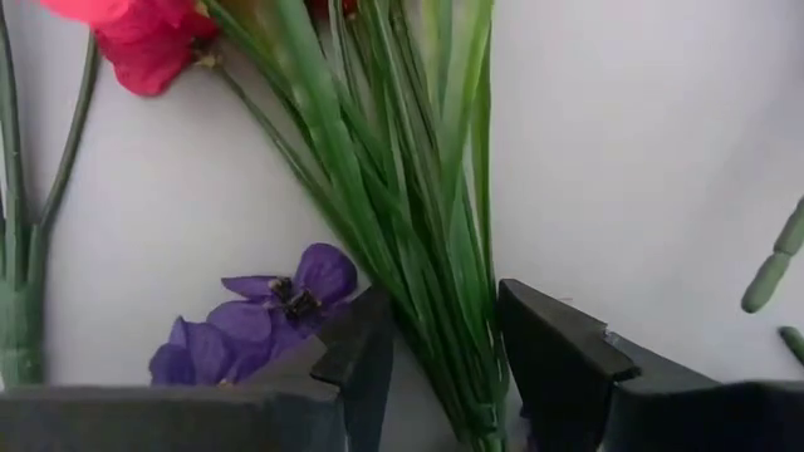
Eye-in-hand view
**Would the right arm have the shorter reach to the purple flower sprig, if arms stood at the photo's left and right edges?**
No

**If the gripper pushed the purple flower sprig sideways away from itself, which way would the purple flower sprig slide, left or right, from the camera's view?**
Left

